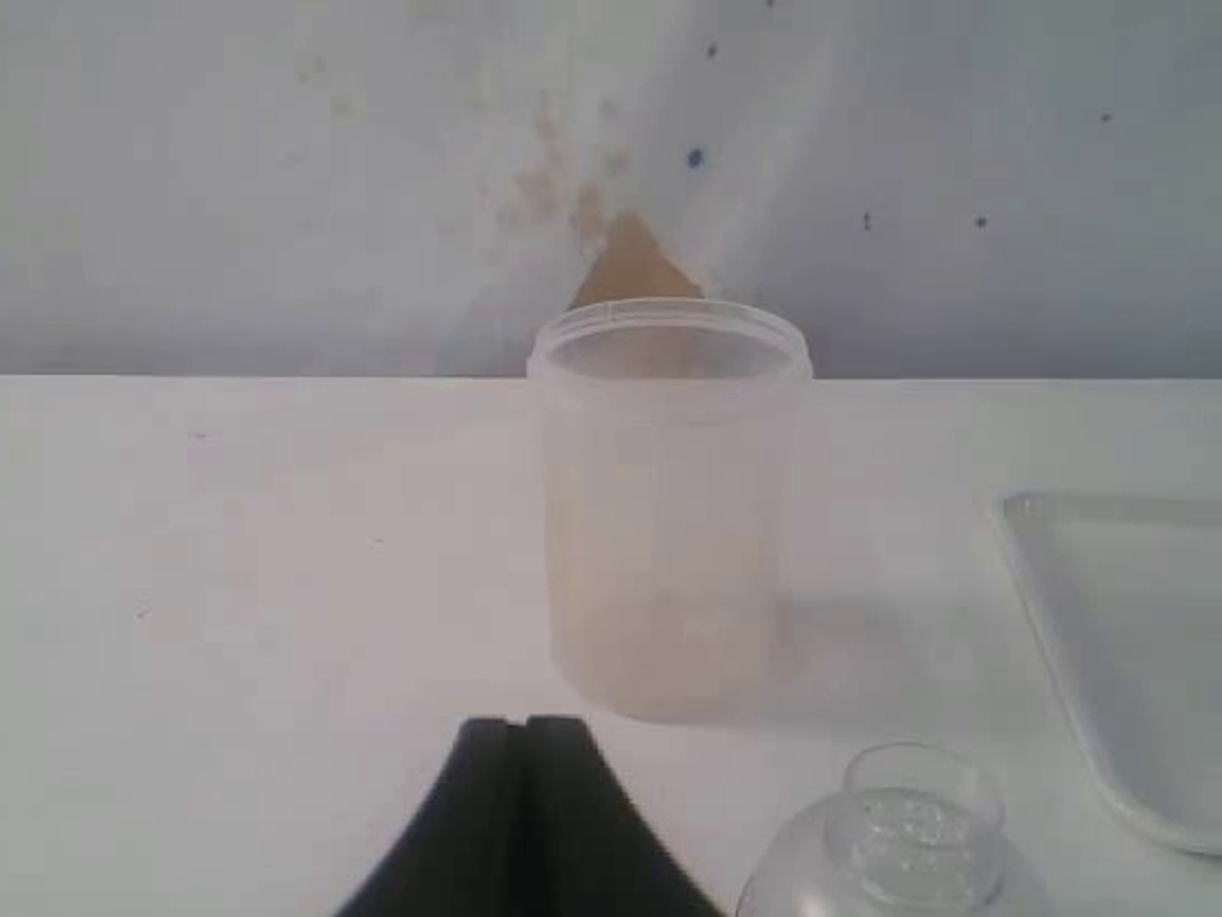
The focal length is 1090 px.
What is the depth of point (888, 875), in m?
0.270
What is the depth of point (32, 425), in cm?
67.9
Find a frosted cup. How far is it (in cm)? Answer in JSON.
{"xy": [665, 391], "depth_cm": 34.8}
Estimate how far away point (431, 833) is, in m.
0.089
